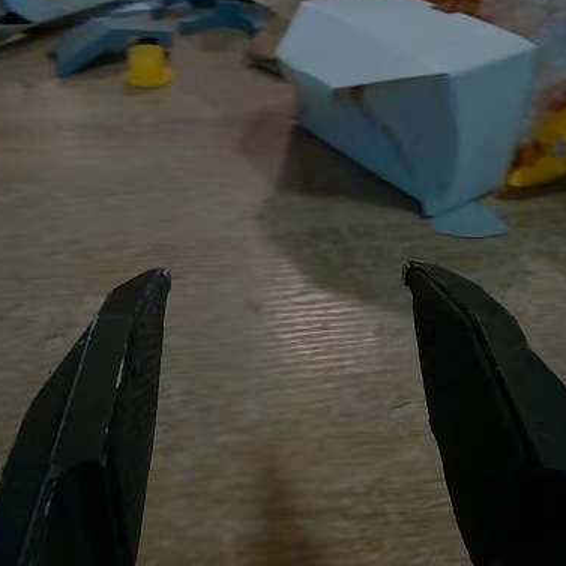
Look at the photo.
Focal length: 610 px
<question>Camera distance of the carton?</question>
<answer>Approx. 21.9 cm</answer>
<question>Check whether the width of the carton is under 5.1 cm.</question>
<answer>No</answer>
